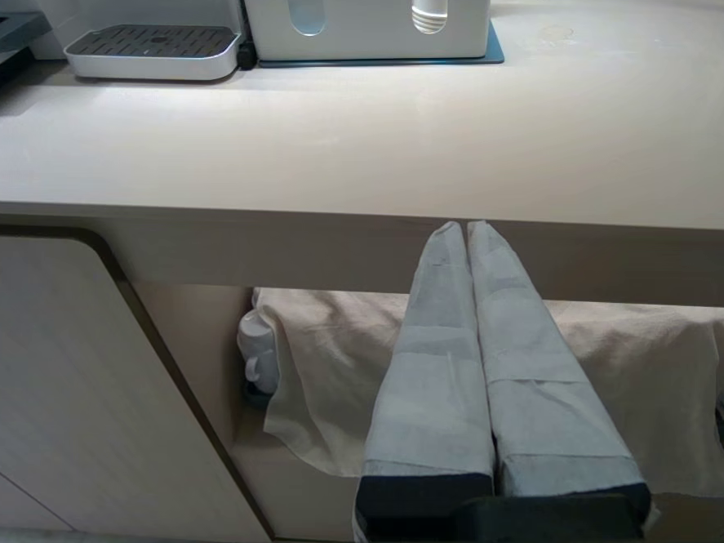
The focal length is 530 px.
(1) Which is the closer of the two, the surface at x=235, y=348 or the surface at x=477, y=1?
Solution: Closer: the surface at x=477, y=1
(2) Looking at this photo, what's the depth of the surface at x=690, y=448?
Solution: Maybe 28.2 in.
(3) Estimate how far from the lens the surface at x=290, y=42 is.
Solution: Looks like 25.0 in.
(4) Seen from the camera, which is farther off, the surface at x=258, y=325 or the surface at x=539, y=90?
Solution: The surface at x=258, y=325 sits farther back.
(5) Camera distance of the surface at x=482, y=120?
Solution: The depth is 21.2 in.
